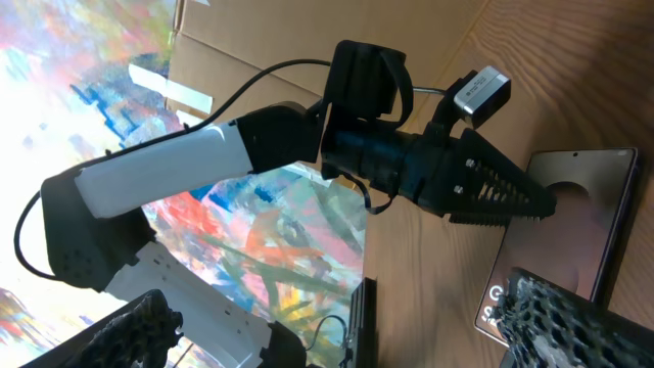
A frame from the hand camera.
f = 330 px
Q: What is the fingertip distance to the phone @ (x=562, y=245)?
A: approx. 9.2 inches
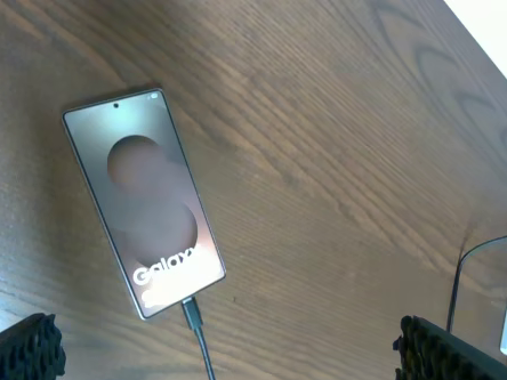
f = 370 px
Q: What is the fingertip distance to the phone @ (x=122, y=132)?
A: approx. 8.4 inches
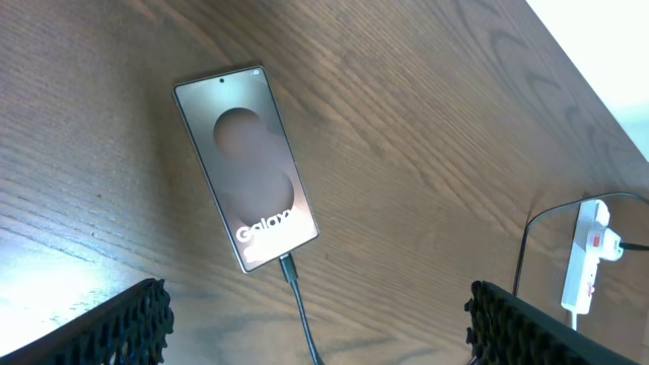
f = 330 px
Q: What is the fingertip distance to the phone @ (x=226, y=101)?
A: approx. 8.4 inches
